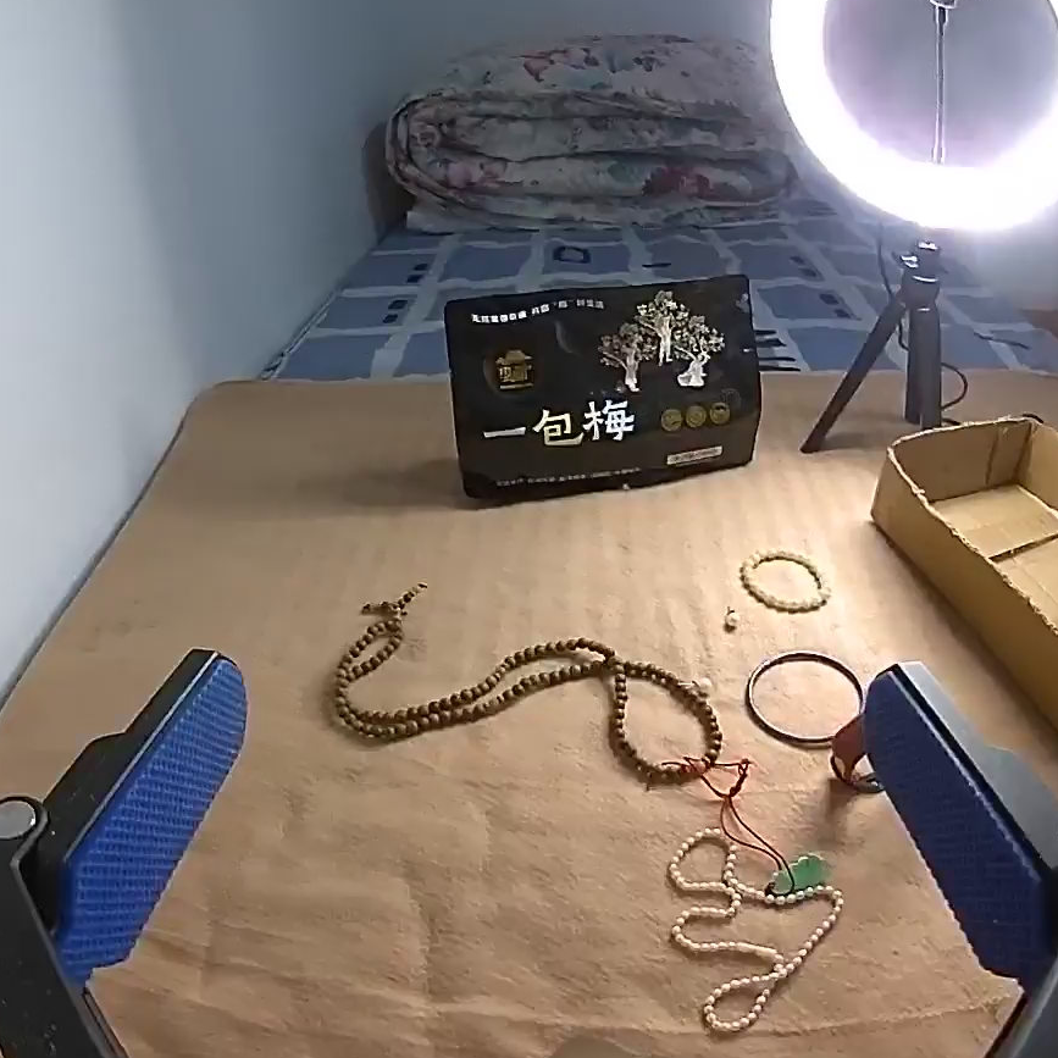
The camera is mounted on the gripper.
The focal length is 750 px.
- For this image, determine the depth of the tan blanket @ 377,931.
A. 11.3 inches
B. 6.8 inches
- A.
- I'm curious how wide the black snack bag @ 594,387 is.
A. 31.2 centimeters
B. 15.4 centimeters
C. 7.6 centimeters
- B.
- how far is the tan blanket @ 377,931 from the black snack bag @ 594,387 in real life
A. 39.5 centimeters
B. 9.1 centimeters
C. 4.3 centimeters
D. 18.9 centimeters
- A.
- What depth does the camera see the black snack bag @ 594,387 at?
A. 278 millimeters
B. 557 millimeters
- B.
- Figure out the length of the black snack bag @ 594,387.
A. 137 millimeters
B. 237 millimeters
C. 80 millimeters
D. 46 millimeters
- B.
